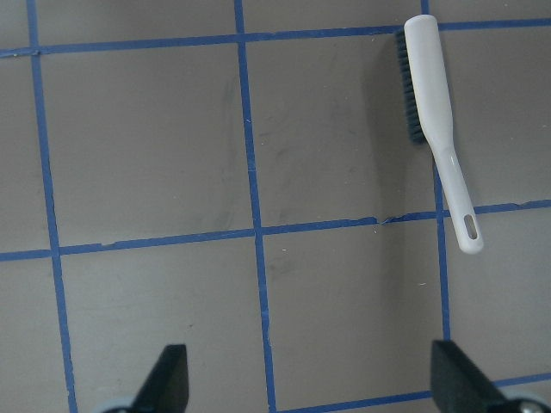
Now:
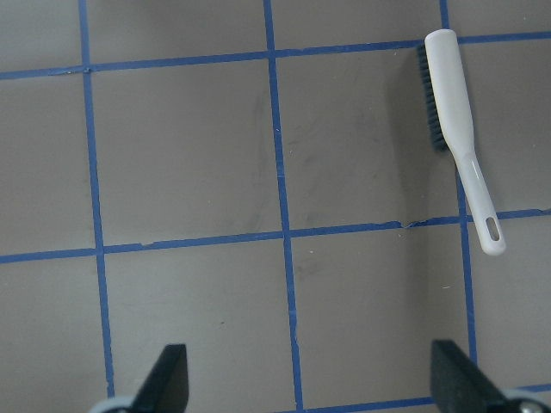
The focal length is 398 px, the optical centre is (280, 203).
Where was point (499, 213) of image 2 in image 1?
[476, 208]
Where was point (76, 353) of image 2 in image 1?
[32, 361]
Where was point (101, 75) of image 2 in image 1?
[51, 58]
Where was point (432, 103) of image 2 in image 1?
[411, 93]
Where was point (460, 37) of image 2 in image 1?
[440, 23]
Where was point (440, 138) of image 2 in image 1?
[418, 131]
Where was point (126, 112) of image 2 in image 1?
[80, 100]
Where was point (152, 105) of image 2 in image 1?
[110, 92]
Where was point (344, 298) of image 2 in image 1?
[319, 297]
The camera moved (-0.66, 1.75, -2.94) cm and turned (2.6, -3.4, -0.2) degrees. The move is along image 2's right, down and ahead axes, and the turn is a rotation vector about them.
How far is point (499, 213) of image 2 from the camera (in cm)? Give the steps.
In image 1: (476, 208)
Lens distortion: small
Corrected for the turn = (476, 208) rotated by (-2.6, 3.4, 0.2) degrees = (507, 227)
Disparity in y = 227 − 213 = 14 px
Pixels from centre = 227 − 203 = 24 px
Depth = (focal length × move down − pixels from centre × move ahead) / disparity = (398 × 1.75 − 24 × (-2.94)) / 14 = (696.5 − (-70.56)) / 14 = 767.06 / 14 = 54.8 cm
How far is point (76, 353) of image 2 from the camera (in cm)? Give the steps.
In image 1: (32, 361)
Lens distortion: small
Corrected for the turn = (32, 361) rotated by (-2.6, 3.4, 0.2) degrees = (59, 376)
Disparity in y = 376 − 353 = 23 px
Pixels from centre = 376 − 203 = 173 px
Depth = (focal length × move down − pixels from centre × move ahead) / disparity = (398 × 1.75 − 173 × (-2.94)) / 23 = (696.5 − (-508.62)) / 23 = 1205.12 / 23 = 52.4 cm
